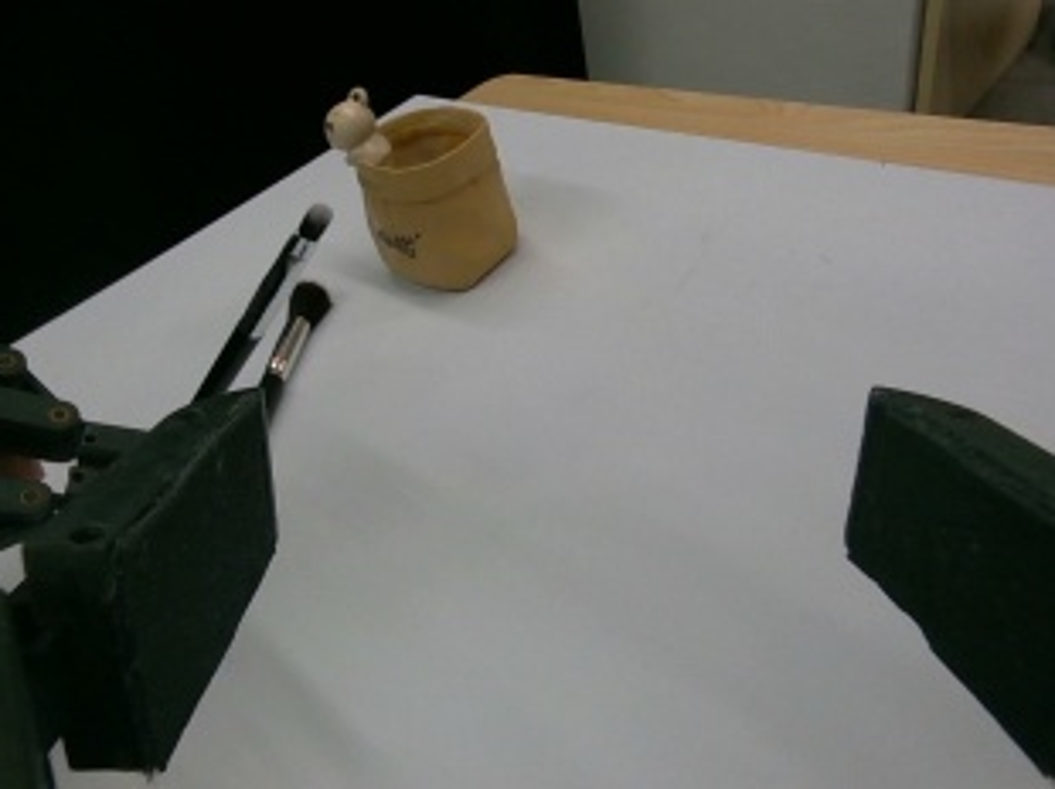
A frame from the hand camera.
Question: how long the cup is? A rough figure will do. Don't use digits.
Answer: one hundred five millimetres

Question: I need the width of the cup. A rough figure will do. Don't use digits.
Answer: seventy-four millimetres

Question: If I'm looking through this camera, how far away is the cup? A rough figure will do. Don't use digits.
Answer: three hundred sixty-nine millimetres

